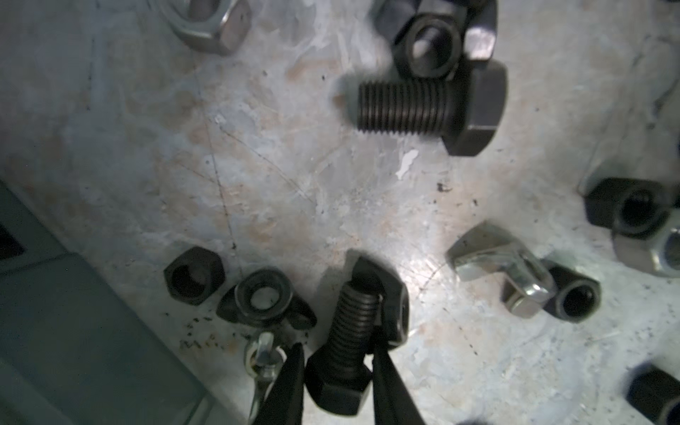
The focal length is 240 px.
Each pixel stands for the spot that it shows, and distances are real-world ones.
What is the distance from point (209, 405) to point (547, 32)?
18.4cm

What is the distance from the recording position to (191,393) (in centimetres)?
9.7

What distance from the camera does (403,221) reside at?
3.71 inches

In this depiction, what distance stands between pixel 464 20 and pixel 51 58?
0.453 ft

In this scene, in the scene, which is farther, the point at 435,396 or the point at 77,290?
the point at 435,396

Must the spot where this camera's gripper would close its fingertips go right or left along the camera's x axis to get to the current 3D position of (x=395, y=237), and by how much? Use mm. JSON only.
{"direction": "right", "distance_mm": 25}

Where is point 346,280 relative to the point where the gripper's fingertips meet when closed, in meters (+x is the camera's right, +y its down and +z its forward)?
(0.005, -0.026, 0.005)

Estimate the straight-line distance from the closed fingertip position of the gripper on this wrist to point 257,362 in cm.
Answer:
3.3

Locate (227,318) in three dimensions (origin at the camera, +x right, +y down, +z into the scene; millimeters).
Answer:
(-44, 38, 96)

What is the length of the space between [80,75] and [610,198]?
0.628ft

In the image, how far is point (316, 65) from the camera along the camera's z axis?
8.3 cm

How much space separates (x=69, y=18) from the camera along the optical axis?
0.080 m

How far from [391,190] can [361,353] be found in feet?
0.191

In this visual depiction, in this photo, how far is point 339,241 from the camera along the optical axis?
0.314 feet

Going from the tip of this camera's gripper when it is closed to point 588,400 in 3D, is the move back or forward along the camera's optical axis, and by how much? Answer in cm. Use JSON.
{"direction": "forward", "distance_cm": 1.8}

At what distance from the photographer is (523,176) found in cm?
9.1

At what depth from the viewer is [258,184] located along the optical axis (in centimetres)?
9.1

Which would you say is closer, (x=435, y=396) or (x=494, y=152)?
(x=494, y=152)

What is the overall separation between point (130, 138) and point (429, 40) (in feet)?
0.363

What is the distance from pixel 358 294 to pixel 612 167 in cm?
10.6

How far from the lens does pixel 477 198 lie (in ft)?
0.304

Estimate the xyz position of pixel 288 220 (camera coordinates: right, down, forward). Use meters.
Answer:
(-0.018, 0.001, 0.094)

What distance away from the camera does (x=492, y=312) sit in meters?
0.102

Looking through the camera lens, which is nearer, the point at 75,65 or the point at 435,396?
the point at 75,65

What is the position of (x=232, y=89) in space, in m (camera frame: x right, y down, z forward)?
(-0.037, -0.042, 0.084)
